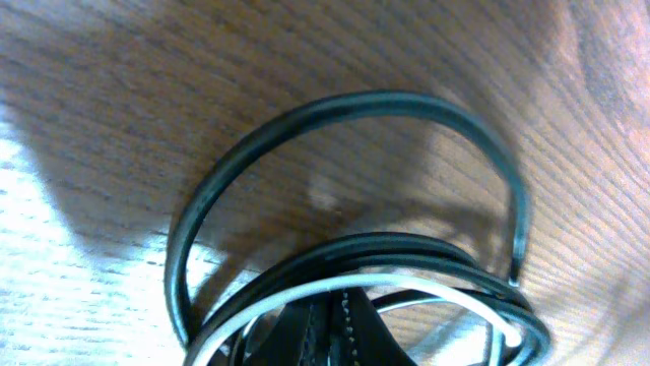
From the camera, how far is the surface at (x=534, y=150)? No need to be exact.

9 cm

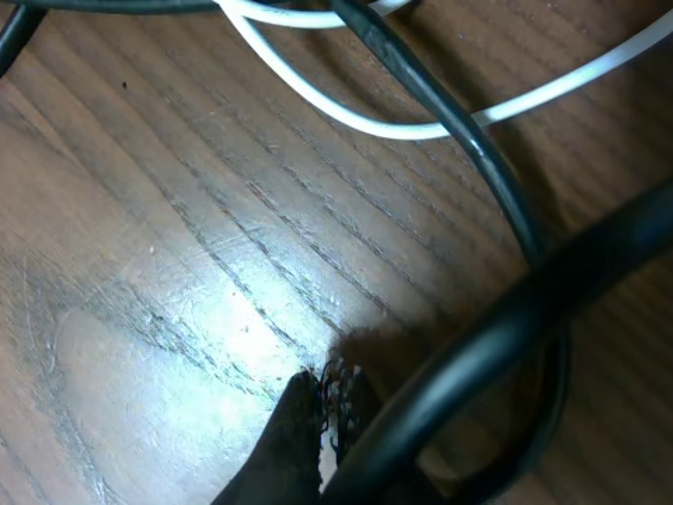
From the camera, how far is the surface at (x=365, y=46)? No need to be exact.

10 cm

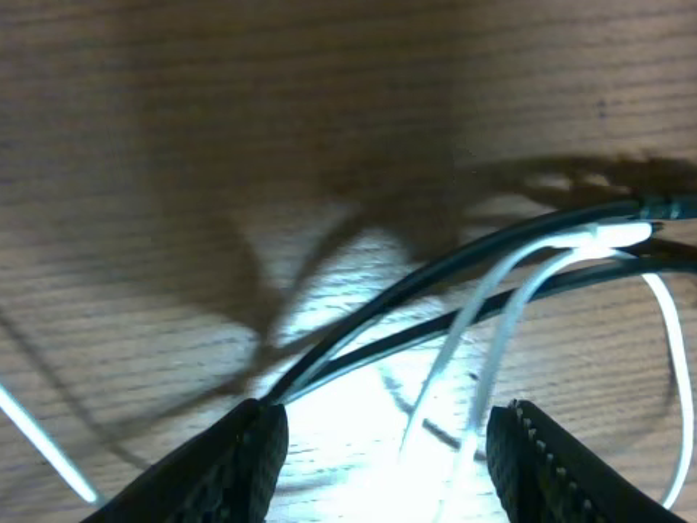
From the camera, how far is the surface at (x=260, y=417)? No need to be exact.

9 cm

